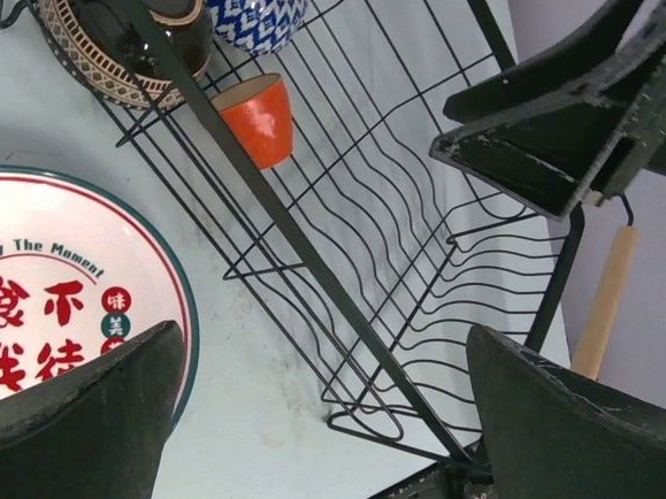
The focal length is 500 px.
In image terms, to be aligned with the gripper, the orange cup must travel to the right.
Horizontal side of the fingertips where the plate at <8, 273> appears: left
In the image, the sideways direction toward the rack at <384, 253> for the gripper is right.
